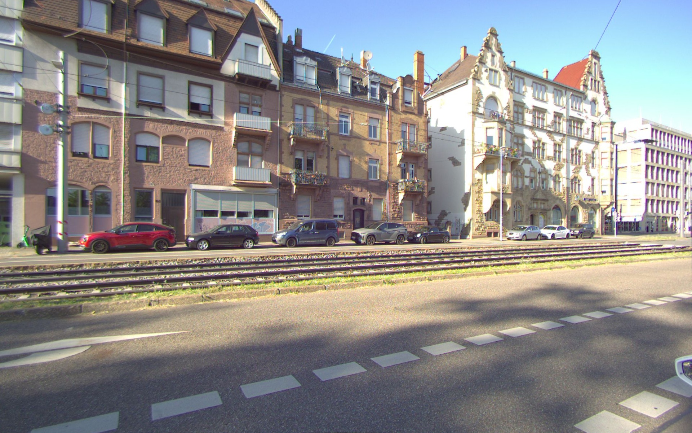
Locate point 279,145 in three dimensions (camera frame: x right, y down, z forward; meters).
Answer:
(-5.20, -5.33, 26.76)

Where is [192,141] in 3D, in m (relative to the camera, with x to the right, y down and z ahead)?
(-10.56, -5.03, 24.02)

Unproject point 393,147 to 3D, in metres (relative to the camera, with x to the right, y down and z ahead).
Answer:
(4.06, -6.18, 32.06)

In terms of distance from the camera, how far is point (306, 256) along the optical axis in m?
14.6

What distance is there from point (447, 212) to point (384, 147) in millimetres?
12196

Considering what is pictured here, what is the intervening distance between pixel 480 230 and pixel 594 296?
31973 mm

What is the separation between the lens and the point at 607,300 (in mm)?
6695

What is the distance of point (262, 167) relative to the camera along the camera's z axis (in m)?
25.5

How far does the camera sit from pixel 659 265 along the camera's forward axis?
467 inches

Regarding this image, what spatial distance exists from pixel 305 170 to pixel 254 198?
4.62 m

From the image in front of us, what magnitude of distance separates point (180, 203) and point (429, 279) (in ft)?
66.4

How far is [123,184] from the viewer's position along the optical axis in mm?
21868

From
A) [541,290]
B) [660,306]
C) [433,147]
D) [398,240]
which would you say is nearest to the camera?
[660,306]

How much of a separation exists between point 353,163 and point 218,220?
11943 mm

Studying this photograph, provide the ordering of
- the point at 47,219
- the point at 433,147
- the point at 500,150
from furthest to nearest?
the point at 433,147 > the point at 500,150 > the point at 47,219

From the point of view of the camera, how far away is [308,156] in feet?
92.5

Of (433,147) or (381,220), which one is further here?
(433,147)

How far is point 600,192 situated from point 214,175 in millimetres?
50937

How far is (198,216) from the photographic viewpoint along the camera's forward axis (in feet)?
79.0

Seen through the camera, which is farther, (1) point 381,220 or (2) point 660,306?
(1) point 381,220

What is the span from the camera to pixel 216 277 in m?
9.79

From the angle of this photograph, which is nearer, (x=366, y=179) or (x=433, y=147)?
(x=366, y=179)

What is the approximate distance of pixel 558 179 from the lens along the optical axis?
45.4m
